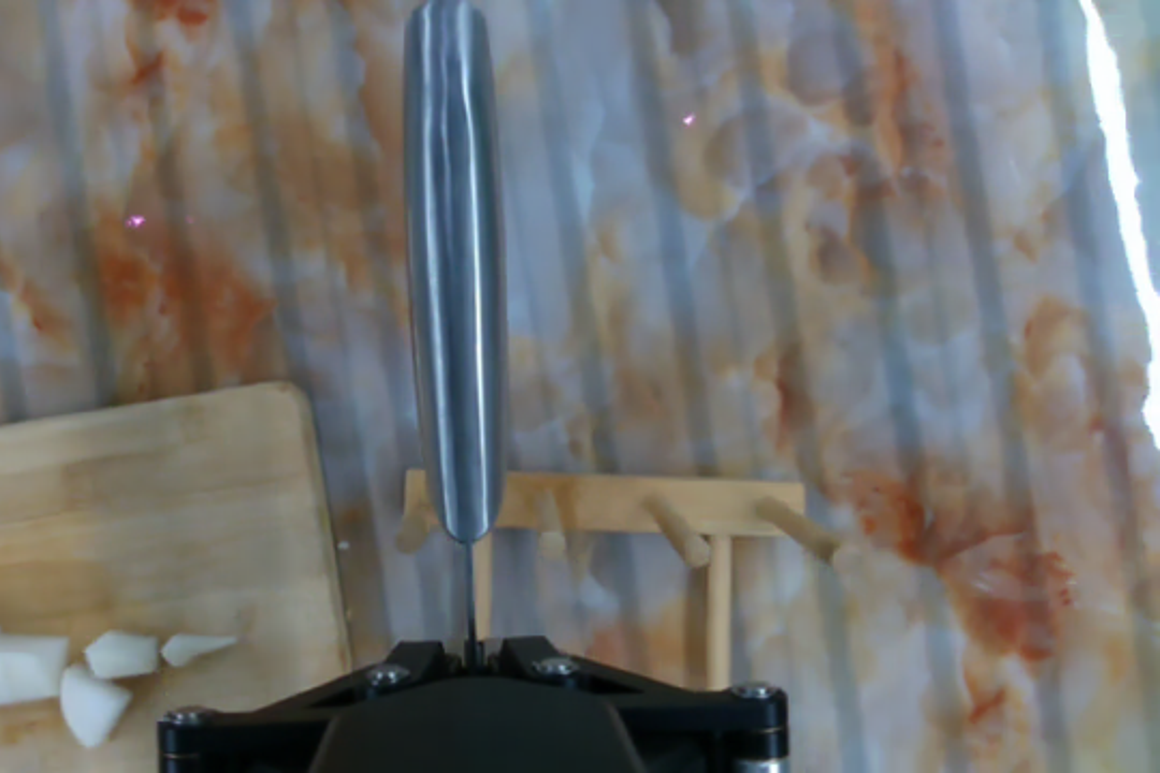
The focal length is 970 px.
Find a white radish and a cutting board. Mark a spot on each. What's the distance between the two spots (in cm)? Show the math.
White radish: pixel (93, 698), depth ≈ 37.7 cm
Cutting board: pixel (132, 518), depth ≈ 39.2 cm
Difference across the image ≈ 6.9 cm
Depth difference = 39.2 - 37.7 = 1.5 cm
Straight-line distance = √(difference across the image² + depth difference²) = √(6.9² + 1.5²) = 7.1 cm
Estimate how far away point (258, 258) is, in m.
0.405
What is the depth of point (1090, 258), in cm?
38.8
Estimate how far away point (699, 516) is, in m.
0.383
